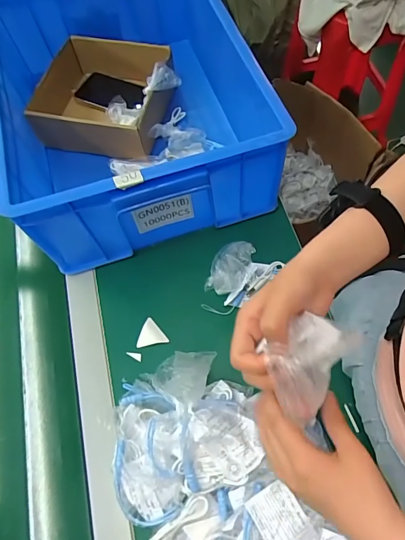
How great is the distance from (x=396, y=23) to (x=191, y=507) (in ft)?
4.381

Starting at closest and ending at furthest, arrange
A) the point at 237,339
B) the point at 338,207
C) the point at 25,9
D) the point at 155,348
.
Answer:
the point at 237,339 < the point at 338,207 < the point at 155,348 < the point at 25,9

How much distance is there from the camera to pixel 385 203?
336 millimetres

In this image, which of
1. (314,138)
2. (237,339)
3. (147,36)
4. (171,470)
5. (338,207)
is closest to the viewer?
(237,339)

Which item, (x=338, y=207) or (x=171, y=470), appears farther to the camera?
(x=171, y=470)

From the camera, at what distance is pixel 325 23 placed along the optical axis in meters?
1.112

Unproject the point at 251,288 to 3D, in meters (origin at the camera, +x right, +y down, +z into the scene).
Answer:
(0.068, 0.025, 0.522)

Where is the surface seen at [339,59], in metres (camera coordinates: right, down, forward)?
(0.452, -0.693, 1.234)

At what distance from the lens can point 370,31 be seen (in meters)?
1.099

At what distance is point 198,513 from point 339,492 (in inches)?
8.04

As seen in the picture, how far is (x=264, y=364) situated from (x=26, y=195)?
0.370 metres

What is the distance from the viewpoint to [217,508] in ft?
1.382

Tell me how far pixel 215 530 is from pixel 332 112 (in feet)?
4.174

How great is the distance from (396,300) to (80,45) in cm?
65.8

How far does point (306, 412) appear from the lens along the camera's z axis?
0.285 meters

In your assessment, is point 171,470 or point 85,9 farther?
point 85,9

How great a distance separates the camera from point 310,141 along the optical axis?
1362 millimetres

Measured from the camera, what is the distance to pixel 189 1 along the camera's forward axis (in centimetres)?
69.8

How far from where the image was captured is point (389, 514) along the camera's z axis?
0.850ft

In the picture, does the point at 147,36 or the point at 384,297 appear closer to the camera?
the point at 384,297

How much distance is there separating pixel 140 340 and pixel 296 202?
1006mm

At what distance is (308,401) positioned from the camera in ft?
0.935

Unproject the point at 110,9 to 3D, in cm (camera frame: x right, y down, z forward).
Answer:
(-16.1, -46.0, 69.6)
